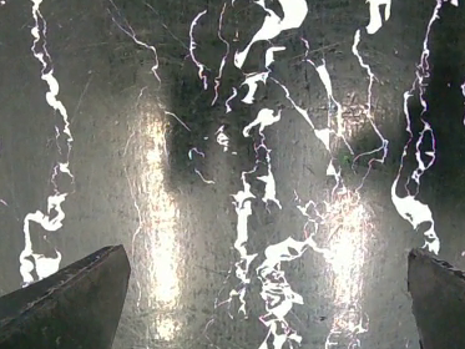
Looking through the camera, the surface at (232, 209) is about 28 centimetres away.
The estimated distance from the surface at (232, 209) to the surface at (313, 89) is 8 centimetres.
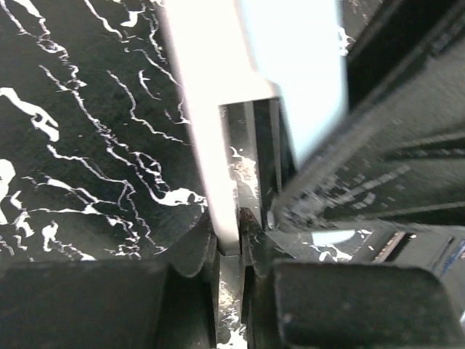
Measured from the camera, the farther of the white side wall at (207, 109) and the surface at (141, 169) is the surface at (141, 169).
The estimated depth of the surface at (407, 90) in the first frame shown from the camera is 27 centimetres.
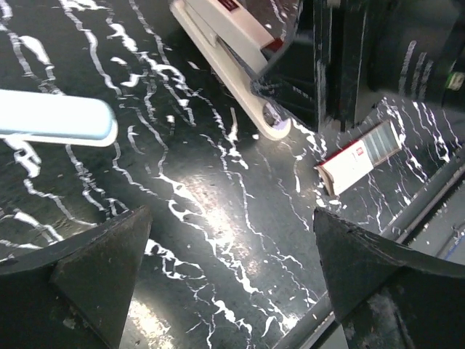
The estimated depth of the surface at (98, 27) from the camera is 25 centimetres.
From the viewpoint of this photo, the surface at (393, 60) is 14 centimetres away.
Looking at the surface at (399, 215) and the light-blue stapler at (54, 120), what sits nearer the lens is the light-blue stapler at (54, 120).
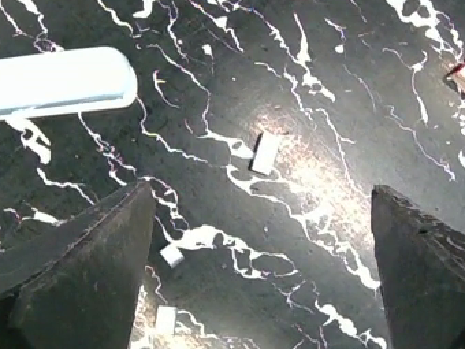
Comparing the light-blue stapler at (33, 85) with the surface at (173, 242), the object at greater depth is the surface at (173, 242).
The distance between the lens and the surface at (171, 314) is 34 centimetres.
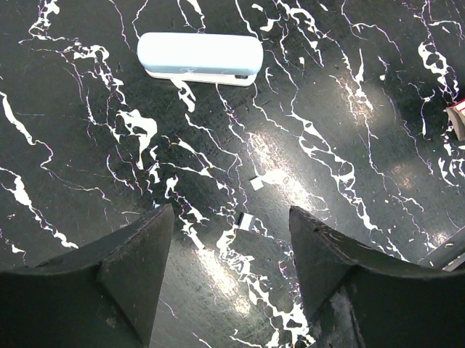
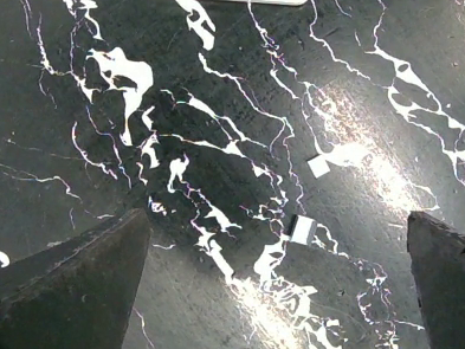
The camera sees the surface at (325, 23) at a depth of 27 centimetres.
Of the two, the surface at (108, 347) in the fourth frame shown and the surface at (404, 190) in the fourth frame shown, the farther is the surface at (404, 190) in the fourth frame shown.
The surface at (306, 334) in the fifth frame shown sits 30 centimetres from the camera.
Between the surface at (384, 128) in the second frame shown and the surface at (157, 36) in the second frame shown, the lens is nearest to the surface at (384, 128) in the second frame shown.
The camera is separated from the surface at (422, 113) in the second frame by 6 centimetres.
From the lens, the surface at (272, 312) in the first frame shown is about 29 centimetres away.
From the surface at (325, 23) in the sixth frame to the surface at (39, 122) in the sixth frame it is 18 centimetres.
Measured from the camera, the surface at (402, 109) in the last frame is 28 centimetres away.
